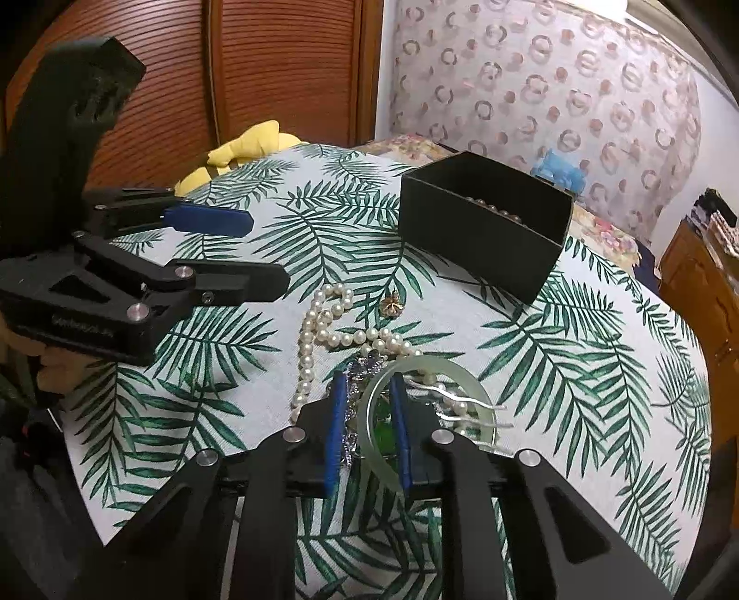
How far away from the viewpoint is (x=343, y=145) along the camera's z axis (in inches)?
48.15

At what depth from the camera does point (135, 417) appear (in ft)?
0.400

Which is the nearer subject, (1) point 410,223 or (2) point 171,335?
(2) point 171,335

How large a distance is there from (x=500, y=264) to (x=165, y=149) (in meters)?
0.975

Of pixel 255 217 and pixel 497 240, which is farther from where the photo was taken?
pixel 255 217

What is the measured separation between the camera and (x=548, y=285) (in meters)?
0.207

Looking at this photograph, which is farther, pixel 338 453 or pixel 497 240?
pixel 497 240

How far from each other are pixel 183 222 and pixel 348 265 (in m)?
0.122

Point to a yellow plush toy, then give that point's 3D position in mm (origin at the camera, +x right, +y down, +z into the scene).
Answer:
[240, 148], at (-321, -410, 578)

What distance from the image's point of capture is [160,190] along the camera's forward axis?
13.8cm

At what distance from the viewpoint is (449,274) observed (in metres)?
0.209

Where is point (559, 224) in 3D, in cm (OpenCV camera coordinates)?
(19.2, -8.7, 22.9)

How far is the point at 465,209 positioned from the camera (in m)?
0.178

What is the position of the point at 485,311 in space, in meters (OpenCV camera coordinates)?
(0.081, 0.000, 0.186)

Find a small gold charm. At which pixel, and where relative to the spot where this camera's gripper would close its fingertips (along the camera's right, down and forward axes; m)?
(392,304), offset (0.015, -0.041, 0.052)

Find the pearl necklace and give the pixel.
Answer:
(324, 322)

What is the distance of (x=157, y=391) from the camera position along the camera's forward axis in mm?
136

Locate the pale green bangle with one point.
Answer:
(429, 369)

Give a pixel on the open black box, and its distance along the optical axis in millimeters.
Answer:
(480, 239), 186 millimeters

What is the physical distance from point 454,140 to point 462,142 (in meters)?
0.064

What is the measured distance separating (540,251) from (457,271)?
69 mm

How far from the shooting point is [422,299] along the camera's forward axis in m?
0.190
